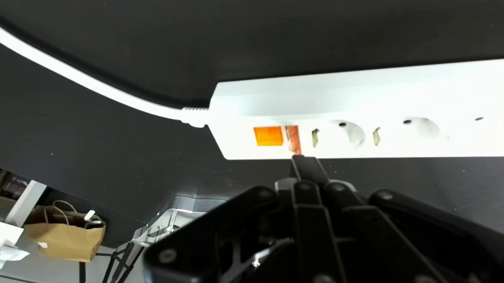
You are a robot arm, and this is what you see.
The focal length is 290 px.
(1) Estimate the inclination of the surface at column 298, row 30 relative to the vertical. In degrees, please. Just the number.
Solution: 90
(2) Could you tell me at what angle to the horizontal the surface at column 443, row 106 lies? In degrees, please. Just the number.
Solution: 28
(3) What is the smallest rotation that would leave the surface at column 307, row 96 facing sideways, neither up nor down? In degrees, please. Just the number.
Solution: 6
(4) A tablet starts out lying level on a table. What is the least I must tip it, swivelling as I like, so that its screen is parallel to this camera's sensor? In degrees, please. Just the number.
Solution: 52
